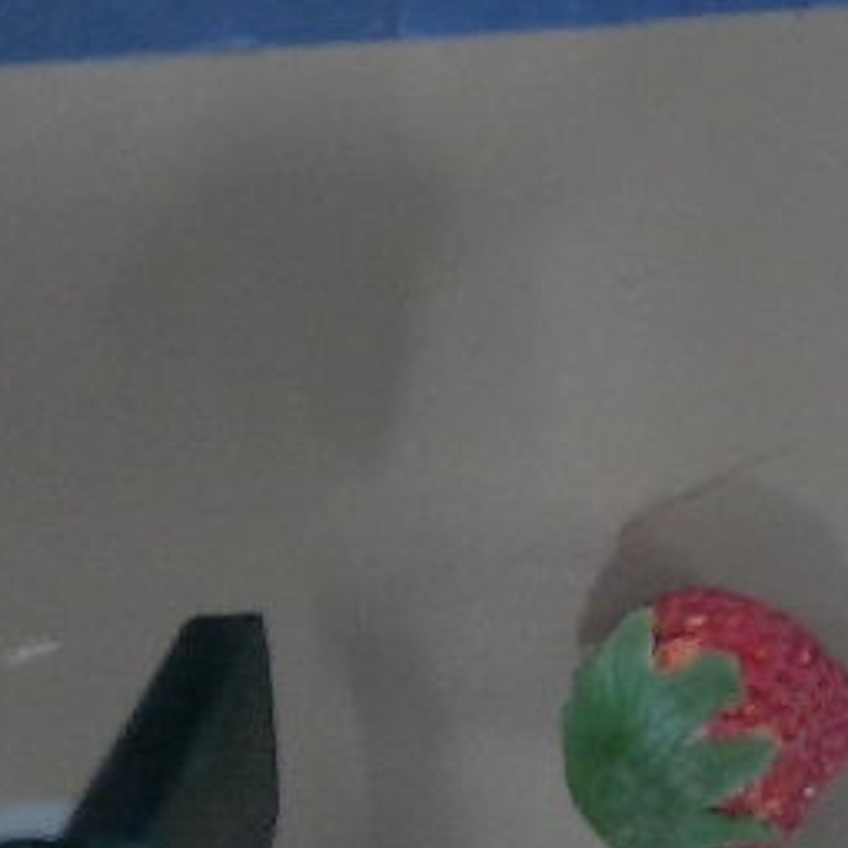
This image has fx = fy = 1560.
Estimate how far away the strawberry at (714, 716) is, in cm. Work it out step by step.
Physical span ≈ 3.2 cm
Opposite edges: (604, 840), (797, 625)
Span in pixels = √((797 - 604)² + (840 - 625)²) = 289 px
Depth = focal length × physical span / span in pixels = 1560 × 3.2 / 289 = 17.3 cm
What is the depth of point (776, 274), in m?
0.175
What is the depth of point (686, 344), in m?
0.176
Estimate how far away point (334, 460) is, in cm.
17.4
